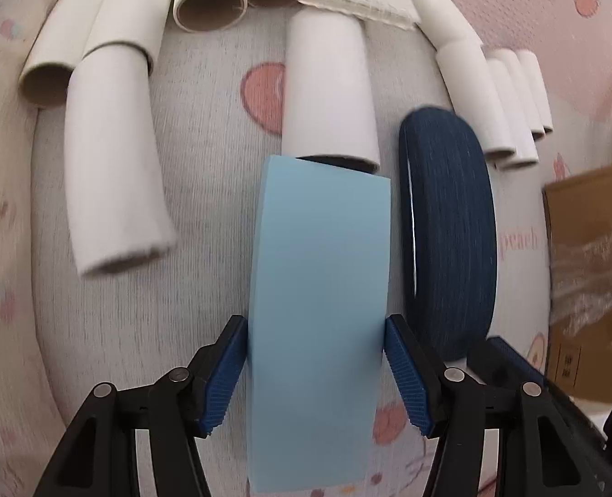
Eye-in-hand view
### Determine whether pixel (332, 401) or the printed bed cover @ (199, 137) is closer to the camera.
pixel (332, 401)

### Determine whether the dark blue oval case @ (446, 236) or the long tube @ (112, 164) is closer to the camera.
the long tube

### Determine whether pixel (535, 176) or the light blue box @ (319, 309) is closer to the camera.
the light blue box @ (319, 309)

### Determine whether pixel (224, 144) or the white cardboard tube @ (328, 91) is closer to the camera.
the white cardboard tube @ (328, 91)

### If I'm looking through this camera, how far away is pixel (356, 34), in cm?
about 11.8 centimetres

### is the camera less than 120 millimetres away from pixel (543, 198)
no

